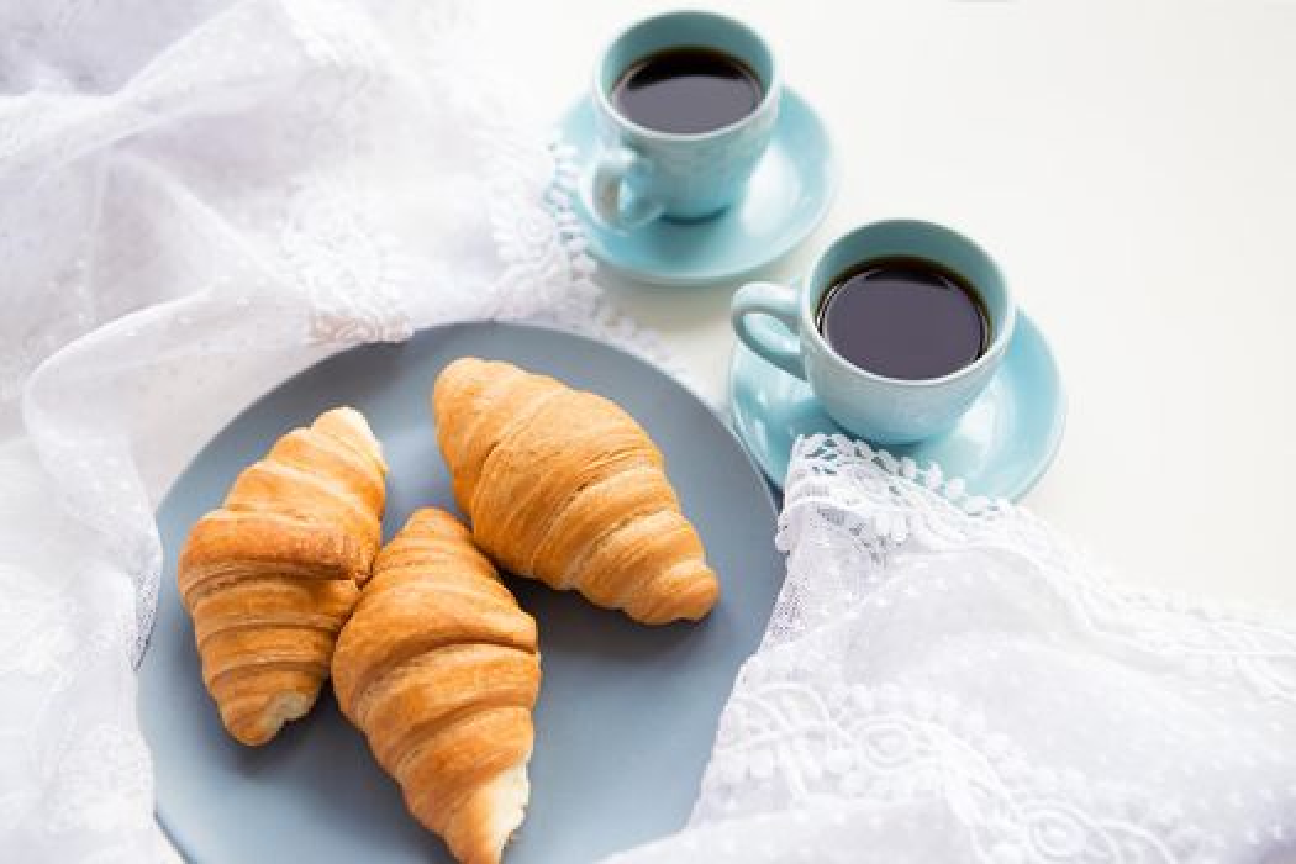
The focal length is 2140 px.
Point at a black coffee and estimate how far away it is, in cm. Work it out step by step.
Position in the image: (904, 319)
Endpoints: (820, 307), (988, 329)
Span in the image = sqrt((988 - 820)^2 + (329 - 307)^2) = 169 px
Actual span: about 6.1 cm
Distance = focal length * actual span / span in the image = 2140 * 6.1 / 169 = 77.2 cm
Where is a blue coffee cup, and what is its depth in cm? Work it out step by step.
Position in the image: (860, 386)
Endpoints: (734, 329), (1010, 334)
Span in the image = sqrt((1010 - 734)^2 + (334 - 329)^2) = 276 px
Actual span: about 9.8 cm
Distance = focal length * actual span / span in the image = 2140 * 9.8 / 276 = 76.0 cm
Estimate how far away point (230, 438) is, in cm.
79.5
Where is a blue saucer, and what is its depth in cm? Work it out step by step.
Position in the image: (963, 450)
Endpoints: (734, 413), (1065, 423)
Span in the image = sqrt((1065 - 734)^2 + (423 - 413)^2) = 331 px
Actual span: about 12.3 cm
Distance = focal length * actual span / span in the image = 2140 * 12.3 / 331 = 79.5 cm
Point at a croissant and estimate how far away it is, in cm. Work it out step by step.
Position in the image: (285, 571)
Endpoints: (228, 729), (341, 408)
Span in the image = sqrt((341 - 228)^2 + (729 - 408)^2) = 340 px
Actual span: about 11.6 cm
Distance = focal length * actual span / span in the image = 2140 * 11.6 / 340 = 73.0 cm
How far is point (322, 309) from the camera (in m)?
0.804
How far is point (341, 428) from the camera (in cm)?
77.4
